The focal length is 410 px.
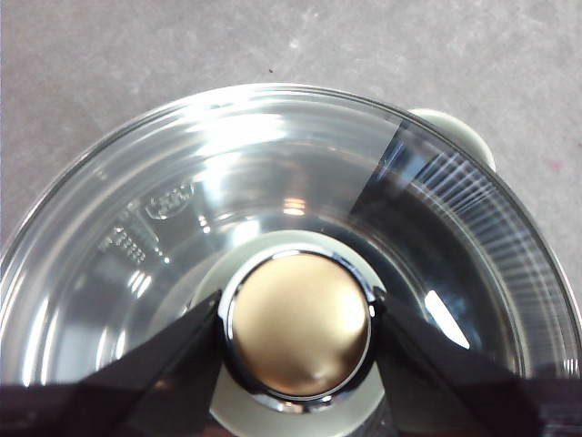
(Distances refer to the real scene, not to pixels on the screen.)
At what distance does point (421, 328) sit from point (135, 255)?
15.1 cm

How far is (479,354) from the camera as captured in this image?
0.089 metres

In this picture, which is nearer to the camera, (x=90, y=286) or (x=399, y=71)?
(x=90, y=286)

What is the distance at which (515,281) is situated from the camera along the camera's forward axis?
189mm

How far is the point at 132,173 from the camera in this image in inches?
7.47

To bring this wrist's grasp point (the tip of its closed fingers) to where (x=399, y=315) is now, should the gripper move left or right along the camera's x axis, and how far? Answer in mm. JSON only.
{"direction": "right", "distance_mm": 27}

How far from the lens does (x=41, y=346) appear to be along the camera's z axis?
6.84 inches

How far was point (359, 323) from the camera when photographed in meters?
0.109

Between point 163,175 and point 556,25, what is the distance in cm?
45.9

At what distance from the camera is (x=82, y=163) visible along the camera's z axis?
0.177 metres

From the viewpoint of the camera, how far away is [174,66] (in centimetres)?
38.1

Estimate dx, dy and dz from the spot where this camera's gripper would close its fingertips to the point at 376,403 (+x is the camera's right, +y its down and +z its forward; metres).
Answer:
(0.026, 0.033, 0.002)

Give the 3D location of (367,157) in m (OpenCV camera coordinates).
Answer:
(0.035, -0.031, 0.208)

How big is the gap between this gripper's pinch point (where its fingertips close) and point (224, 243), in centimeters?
9.5

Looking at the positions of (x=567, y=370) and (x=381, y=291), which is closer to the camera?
(x=381, y=291)

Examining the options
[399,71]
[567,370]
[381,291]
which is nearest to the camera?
[381,291]

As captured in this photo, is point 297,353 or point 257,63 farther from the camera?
point 257,63

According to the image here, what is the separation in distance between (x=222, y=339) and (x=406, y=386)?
49 millimetres

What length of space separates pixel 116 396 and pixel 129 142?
0.454ft

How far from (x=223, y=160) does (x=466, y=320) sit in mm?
142

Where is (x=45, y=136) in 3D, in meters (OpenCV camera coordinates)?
(-0.214, -0.070, 0.352)

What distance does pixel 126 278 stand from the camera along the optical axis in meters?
0.205

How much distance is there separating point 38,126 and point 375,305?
0.355m

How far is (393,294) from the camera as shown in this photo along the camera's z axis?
216mm

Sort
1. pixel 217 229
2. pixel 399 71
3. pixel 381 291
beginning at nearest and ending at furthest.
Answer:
1. pixel 381 291
2. pixel 217 229
3. pixel 399 71

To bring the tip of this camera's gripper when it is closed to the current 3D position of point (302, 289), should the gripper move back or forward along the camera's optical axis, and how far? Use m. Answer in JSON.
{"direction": "back", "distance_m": 0.023}

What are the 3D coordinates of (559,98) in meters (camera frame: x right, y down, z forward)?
(0.253, -0.116, 0.401)
